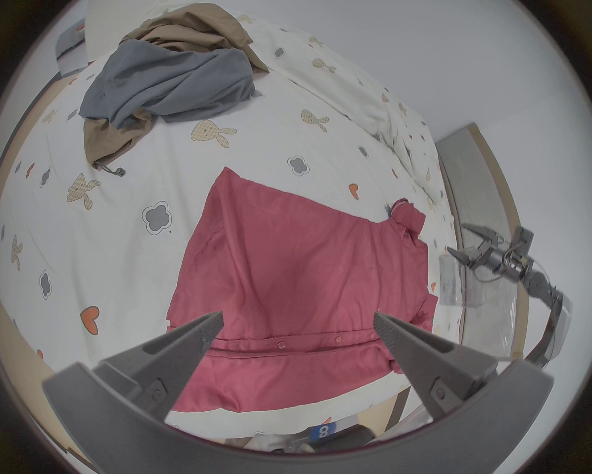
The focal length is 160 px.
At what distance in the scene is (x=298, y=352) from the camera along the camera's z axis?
0.206 metres

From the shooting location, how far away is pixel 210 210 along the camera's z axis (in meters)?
0.210

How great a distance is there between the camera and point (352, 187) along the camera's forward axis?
35.7 cm

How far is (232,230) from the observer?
20.4 centimetres

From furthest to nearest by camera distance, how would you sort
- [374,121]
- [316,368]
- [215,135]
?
[374,121]
[215,135]
[316,368]

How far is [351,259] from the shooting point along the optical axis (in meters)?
0.301

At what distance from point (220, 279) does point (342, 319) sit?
0.717 ft

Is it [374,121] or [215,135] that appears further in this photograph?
[374,121]

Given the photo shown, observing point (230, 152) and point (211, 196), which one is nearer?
point (211, 196)

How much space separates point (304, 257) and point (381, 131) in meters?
0.540

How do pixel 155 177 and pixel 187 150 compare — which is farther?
pixel 187 150

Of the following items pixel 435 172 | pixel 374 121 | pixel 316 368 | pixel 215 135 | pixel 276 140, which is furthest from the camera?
pixel 435 172

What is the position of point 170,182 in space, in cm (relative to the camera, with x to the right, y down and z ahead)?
(-18.9, -8.3, 19.7)

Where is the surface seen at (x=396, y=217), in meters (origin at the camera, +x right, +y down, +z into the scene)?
(0.257, -0.051, 0.366)

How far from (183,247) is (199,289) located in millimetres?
62

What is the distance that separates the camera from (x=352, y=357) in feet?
0.820

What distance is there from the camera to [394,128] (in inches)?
17.34

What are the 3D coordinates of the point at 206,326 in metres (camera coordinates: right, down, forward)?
(-0.049, 0.049, 0.073)

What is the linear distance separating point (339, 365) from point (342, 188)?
35.5 cm

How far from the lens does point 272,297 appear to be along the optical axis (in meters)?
0.221

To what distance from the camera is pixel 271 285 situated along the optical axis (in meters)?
0.223

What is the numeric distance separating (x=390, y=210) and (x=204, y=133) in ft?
1.561

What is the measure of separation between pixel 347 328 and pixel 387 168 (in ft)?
1.594
